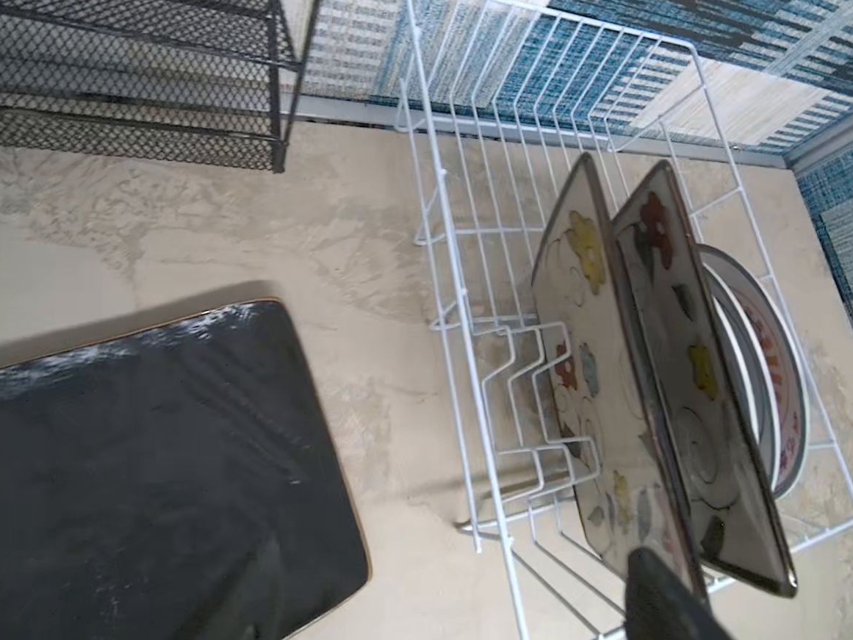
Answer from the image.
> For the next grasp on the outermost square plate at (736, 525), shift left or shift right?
I'd say right.
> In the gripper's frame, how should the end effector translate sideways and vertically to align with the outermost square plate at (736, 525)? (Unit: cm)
It's 14.6 centimeters right and 12.7 centimeters down.
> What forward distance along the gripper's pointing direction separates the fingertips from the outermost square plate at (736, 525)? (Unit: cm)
About 11.6 centimeters, forward only.
